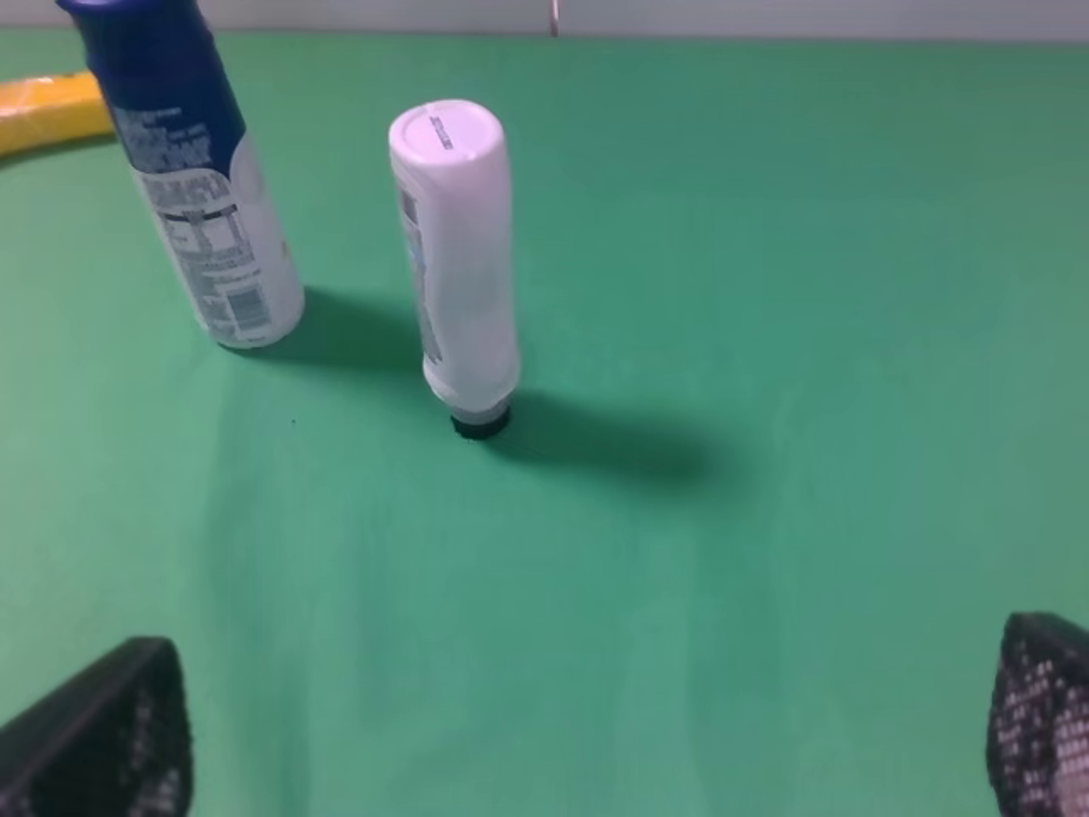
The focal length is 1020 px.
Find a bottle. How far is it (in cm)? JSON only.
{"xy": [153, 58], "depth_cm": 34.8}
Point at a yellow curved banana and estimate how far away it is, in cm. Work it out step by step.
Position in the image: (43, 109)
Endpoints: (43, 78), (56, 141)
Apparent size = sqrt((56 - 43)^2 + (141 - 78)^2) = 64 px
True size: about 3.4 cm
Depth = focal length * true size / apparent size = 1020 * 3.4 / 64 = 54.2 cm
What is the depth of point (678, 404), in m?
0.432
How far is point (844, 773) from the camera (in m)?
0.329
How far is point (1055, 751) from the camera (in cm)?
10.8
